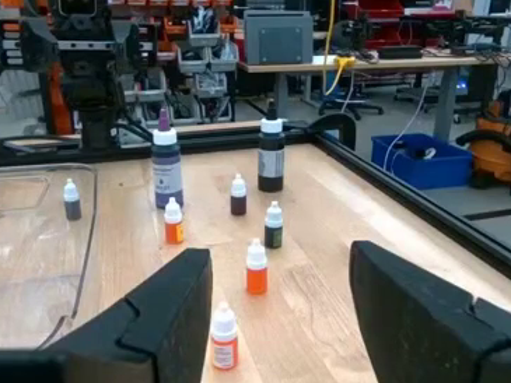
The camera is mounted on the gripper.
The camera sees the tiny orange bottle located at 256,260 at a depth of 385 millimeters.
